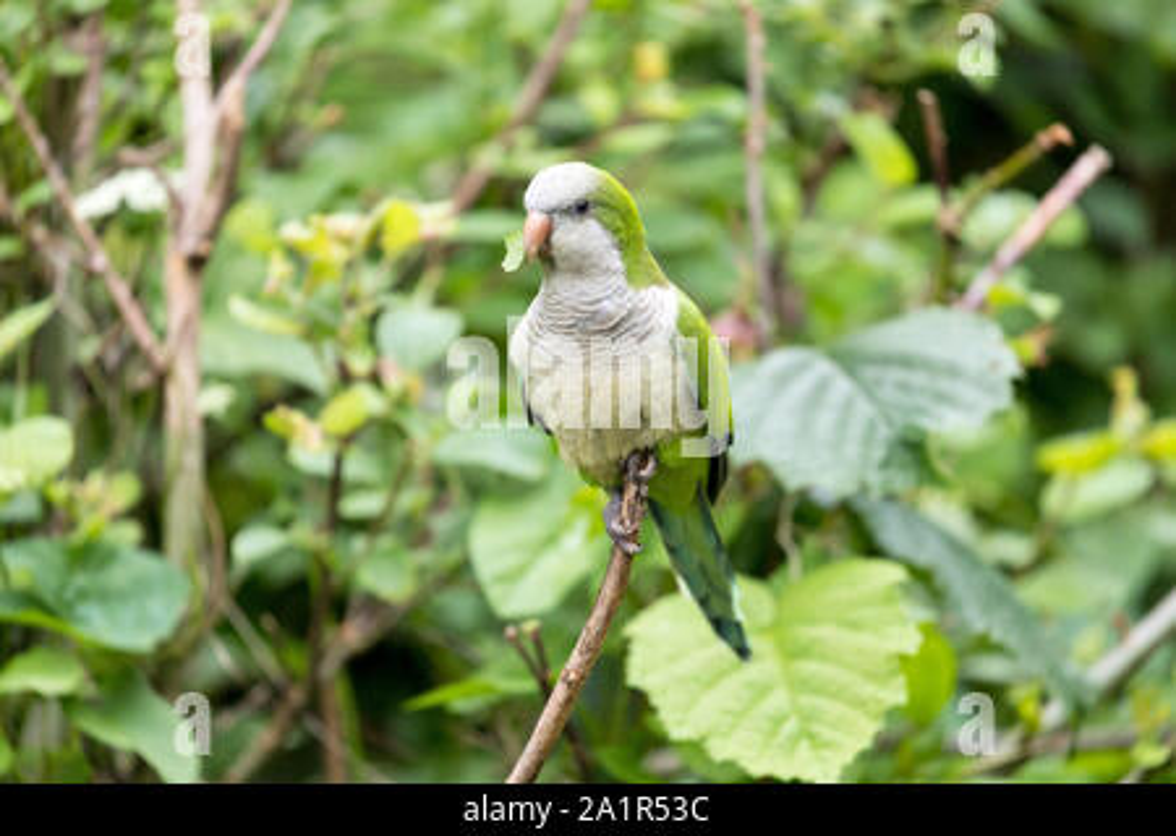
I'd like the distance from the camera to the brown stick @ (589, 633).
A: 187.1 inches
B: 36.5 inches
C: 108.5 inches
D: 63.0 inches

B

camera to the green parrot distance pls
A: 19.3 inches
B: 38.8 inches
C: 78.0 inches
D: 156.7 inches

B

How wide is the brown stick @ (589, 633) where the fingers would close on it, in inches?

0.4 inches.

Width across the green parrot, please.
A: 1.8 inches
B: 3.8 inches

B

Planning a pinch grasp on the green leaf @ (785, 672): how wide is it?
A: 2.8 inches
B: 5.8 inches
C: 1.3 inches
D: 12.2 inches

B

